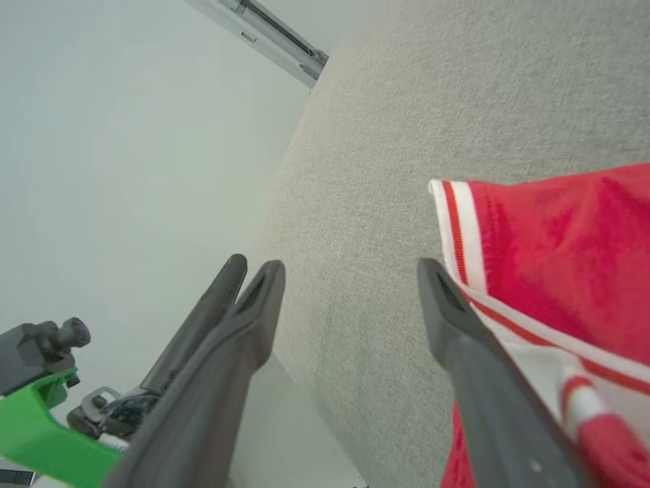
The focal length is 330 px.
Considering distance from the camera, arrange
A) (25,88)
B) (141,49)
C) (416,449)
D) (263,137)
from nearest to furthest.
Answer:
(416,449) → (25,88) → (141,49) → (263,137)

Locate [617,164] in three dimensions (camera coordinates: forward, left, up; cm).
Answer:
(12.7, -11.8, 3.2)

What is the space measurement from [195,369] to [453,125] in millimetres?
210

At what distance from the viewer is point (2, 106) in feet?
2.081

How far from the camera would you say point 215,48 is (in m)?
0.878

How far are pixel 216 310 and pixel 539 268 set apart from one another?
18.5cm

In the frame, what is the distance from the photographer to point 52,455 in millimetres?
137

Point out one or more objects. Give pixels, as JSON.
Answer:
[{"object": "garment", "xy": [617, 270]}]

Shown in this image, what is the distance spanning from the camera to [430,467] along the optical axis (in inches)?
6.12

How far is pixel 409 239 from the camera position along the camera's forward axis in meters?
0.210

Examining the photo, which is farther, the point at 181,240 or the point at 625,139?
the point at 181,240

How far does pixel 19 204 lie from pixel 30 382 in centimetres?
67.3

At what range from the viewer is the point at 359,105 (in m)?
0.345

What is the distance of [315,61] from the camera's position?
3.585 feet

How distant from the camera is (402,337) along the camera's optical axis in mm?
189

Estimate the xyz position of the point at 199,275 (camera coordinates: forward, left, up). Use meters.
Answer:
(0.798, 0.294, -0.075)

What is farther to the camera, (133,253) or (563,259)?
(133,253)

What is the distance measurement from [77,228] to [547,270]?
33.14 inches
